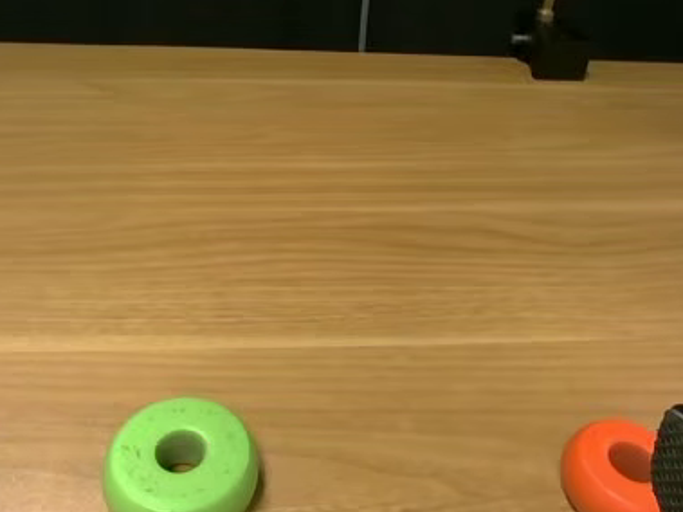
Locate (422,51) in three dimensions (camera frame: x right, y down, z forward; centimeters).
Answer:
(8.2, -20.9, 70.8)

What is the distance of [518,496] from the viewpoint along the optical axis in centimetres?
26.4

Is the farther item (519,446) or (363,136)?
(363,136)

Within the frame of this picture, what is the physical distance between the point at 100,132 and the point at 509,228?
0.26 meters

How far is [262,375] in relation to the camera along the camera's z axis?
0.30 metres

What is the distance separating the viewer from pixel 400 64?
1.929 ft

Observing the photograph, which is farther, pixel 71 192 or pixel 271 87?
pixel 271 87

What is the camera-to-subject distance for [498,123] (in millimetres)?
510

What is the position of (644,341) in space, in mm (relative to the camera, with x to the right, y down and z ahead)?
(140, 39, 338)

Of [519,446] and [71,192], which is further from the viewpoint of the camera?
[71,192]

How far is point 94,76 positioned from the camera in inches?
20.31

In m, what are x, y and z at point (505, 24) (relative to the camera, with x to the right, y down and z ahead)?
(0.164, -0.232, 0.696)

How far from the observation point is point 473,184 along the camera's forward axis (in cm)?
43.8

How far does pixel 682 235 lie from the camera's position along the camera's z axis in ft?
1.36

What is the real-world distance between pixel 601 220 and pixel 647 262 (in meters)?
0.04

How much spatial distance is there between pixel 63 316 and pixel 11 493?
8.9 centimetres

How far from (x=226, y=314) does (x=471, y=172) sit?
7.90 inches

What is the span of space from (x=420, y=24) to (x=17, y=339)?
52.2 cm

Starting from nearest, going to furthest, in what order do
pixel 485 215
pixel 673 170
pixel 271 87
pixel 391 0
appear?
1. pixel 485 215
2. pixel 673 170
3. pixel 271 87
4. pixel 391 0

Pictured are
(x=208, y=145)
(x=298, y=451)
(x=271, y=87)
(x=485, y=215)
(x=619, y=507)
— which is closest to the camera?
(x=619, y=507)

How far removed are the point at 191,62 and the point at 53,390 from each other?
1.132 ft

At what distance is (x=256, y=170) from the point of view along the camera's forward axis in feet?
1.41

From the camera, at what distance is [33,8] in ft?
2.10
